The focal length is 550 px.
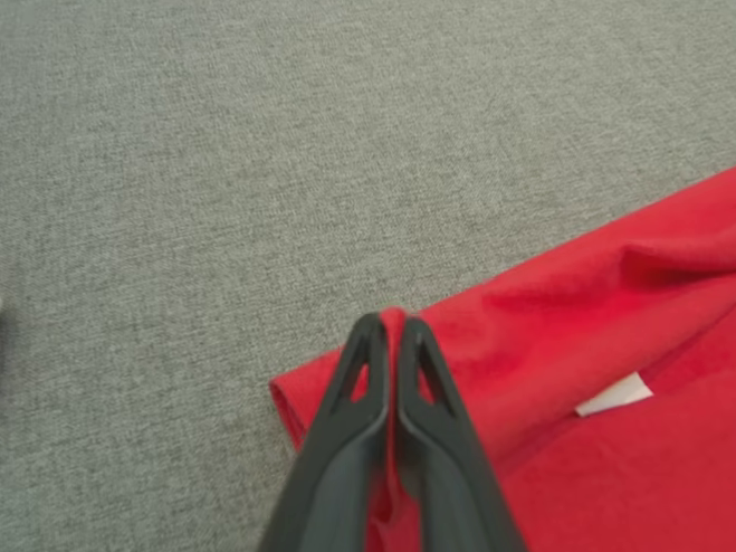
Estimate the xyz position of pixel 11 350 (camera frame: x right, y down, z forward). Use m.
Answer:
(-0.092, 0.019, 0.138)

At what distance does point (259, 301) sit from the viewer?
0.152 meters

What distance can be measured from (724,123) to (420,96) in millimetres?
120

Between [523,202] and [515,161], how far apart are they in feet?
0.062

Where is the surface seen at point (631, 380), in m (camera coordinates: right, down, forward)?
(0.070, 0.028, 0.143)

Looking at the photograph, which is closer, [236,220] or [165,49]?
[236,220]

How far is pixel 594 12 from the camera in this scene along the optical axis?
0.253 m

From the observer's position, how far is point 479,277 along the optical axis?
6.34 inches

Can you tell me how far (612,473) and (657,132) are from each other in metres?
0.137

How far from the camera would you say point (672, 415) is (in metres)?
0.136

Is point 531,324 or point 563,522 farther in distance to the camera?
point 531,324

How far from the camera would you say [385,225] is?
0.170m

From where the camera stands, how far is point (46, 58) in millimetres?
208

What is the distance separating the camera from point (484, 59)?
0.731 ft

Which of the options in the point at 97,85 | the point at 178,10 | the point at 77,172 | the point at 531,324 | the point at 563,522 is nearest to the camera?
the point at 563,522

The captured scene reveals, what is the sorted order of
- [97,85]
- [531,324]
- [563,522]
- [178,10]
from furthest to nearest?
1. [178,10]
2. [97,85]
3. [531,324]
4. [563,522]

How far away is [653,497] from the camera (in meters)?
0.125

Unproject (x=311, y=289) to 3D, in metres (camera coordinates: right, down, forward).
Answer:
(-0.016, 0.004, 0.155)

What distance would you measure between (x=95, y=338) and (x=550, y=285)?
0.123m

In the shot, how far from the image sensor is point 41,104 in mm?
192

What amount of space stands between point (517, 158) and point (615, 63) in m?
0.079

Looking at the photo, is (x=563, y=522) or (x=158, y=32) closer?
(x=563, y=522)

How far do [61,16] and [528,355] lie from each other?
0.228 metres
